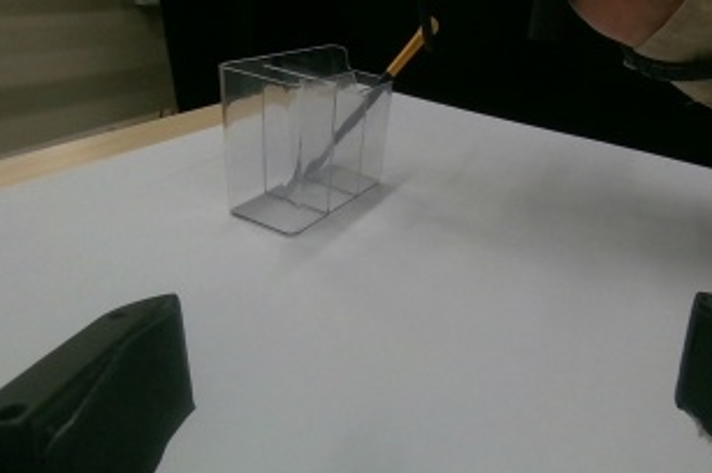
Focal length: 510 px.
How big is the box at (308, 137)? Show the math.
Actual size ≈ 13.0 cm
Edges: (303, 50), (314, 221)
Size in the image = √((314 - 303)² + (221 - 50)²) = 171 px
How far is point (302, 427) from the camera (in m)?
0.212
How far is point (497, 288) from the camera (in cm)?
31.8
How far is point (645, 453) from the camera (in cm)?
22.2
